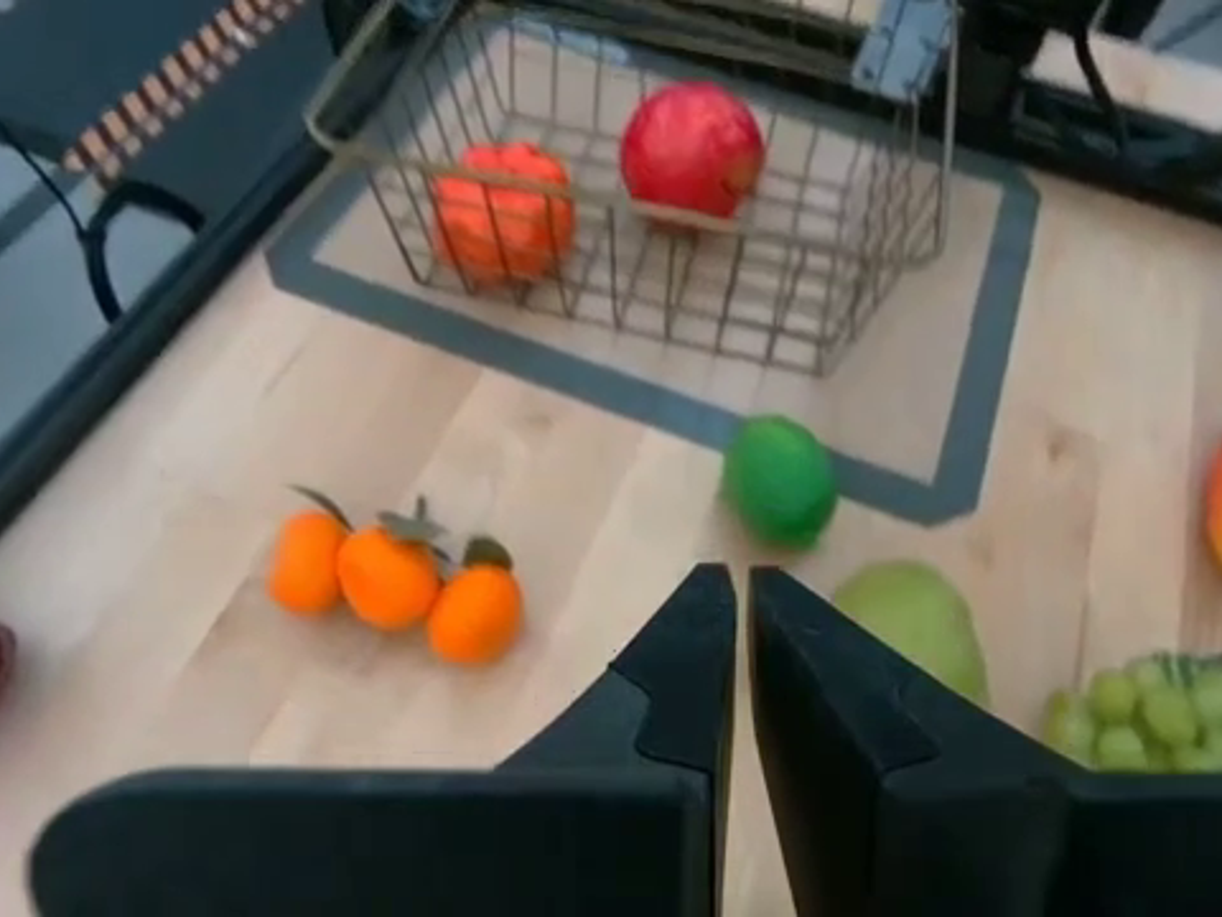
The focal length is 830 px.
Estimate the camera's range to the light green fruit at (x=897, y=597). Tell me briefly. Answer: The depth of the light green fruit at (x=897, y=597) is 32.4 cm.
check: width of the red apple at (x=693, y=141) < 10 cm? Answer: yep
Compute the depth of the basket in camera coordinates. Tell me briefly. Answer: The basket lies at roughly 48.6 cm from the camera.
